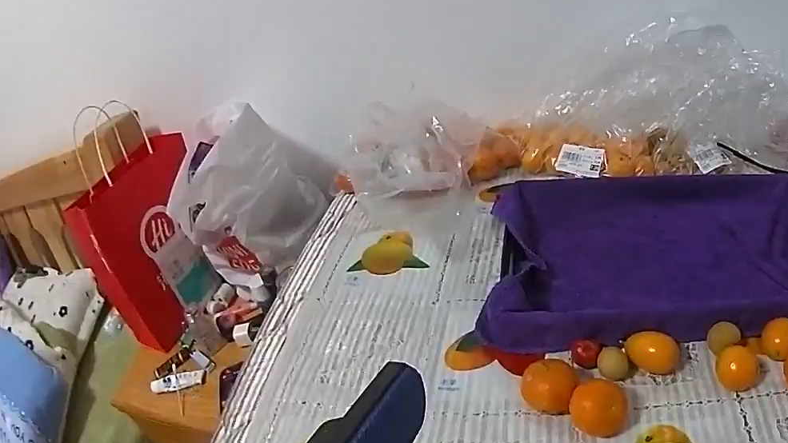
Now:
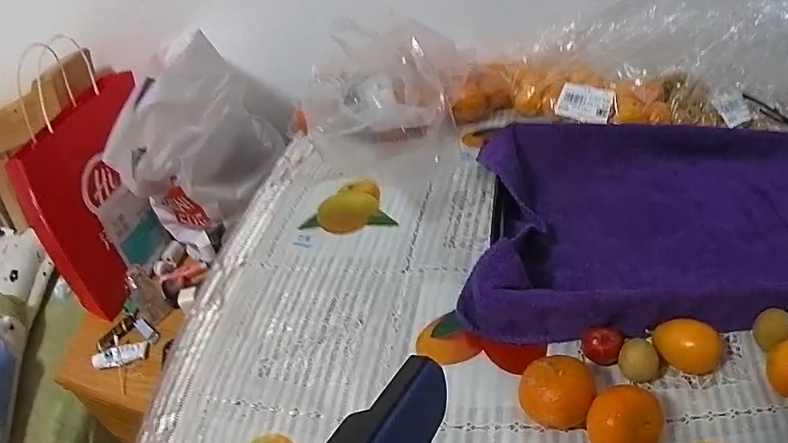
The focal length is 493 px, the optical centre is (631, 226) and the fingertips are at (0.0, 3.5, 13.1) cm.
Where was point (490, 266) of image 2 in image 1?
[500, 296]
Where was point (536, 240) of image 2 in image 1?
[537, 275]
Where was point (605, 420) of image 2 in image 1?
[580, 403]
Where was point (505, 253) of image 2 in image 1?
[511, 286]
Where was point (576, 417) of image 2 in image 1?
[562, 404]
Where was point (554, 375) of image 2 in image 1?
[546, 372]
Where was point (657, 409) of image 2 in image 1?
[623, 398]
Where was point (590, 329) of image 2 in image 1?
[575, 341]
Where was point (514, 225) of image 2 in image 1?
[519, 264]
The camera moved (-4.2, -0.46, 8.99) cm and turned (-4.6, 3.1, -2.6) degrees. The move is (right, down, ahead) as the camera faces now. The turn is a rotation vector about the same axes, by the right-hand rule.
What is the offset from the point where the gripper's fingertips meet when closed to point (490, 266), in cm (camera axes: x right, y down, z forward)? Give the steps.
In image 1: (500, 296)
Lens distortion: too large to triangulate
Depth by eye ≈ 27.9 cm
Right of the camera ≈ -8.2 cm
Down from the camera ≈ 2.4 cm
Offset = (right, down, depth) − fingertips = (-8.2, 2.4, 27.9) − (0.0, 3.5, 13.1) = (-8.2, -1.1, 14.8) cm
Between the fingers? no
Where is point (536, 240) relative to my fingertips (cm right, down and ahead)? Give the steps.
In image 1: (537, 275)
Lens distortion: small
Without the rotation = (537, 275) rotated by (4.6, -3.1, 2.6) degrees = (508, 231)
Parallax in x = 508 − 536 = -28 px
Pixels from centre = 508 − 631 = -123 px
Depth = (focal length × move right − pixels from centre × move ahead) / parallax = (493 × (-4.2) − (-123) × 8.99) / (-28) = (-2070.6 − (-1105.77)) / (-28) = -964.83 / (-28) = 34.5 cm
Right of the camera = (x − centre x) × depth / focal length = (536 − 631) × 34.5 / 493 = -6.6 cm
Down from the camera = (y − centre y) × depth / focal length = (240 − 226) × 34.5 / 493 = 1.0 cm
Offset = (right, down, depth) − fingertips = (-6.6, 1.0, 34.5) − (0.0, 3.5, 13.1) = (-6.6, -2.5, 21.4) cm
Between the fingers? no
